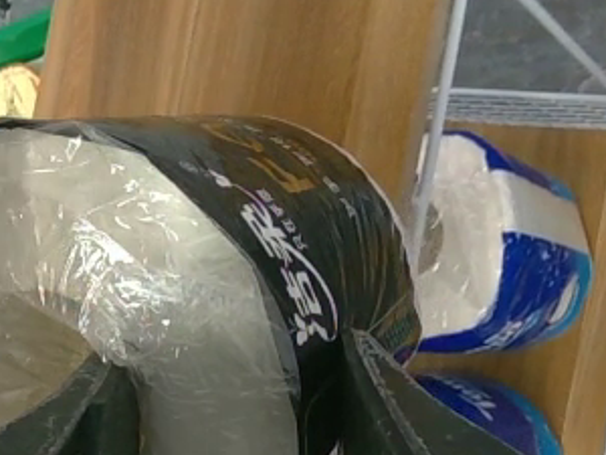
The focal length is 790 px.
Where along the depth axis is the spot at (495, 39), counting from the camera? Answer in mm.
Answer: about 496mm
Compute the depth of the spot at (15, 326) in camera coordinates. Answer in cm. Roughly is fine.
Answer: about 14cm
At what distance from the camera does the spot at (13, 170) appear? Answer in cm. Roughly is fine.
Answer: about 13cm
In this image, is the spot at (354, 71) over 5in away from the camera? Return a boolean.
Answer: true
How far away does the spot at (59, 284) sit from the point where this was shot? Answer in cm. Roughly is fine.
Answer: about 13cm
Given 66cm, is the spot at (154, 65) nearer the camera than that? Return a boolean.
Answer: true
